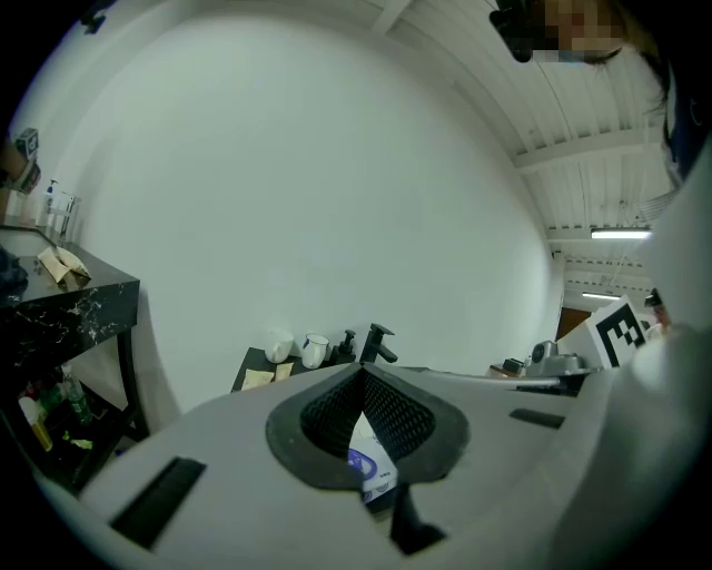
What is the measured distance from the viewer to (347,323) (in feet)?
1.77

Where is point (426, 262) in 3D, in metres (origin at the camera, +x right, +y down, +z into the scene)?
(0.273, -0.090, 0.630)

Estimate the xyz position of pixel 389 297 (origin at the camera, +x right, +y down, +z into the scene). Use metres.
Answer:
(0.116, 0.046, 0.587)

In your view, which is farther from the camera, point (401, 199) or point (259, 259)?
point (401, 199)

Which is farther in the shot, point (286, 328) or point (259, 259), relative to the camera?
point (286, 328)

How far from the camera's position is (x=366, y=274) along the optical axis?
1.782 ft

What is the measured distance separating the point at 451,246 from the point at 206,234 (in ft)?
2.88

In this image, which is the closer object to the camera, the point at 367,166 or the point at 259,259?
the point at 259,259

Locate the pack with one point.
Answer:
[368,469]

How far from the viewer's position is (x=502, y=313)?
97.2cm

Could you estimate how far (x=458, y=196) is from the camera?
67.0 cm

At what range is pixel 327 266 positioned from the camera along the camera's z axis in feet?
1.61

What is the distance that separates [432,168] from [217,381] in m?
1.12

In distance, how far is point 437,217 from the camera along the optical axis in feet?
2.06

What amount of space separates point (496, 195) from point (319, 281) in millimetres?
1199

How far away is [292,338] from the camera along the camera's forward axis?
44.5 centimetres

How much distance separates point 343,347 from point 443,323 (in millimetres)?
483

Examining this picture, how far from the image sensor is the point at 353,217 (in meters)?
0.50
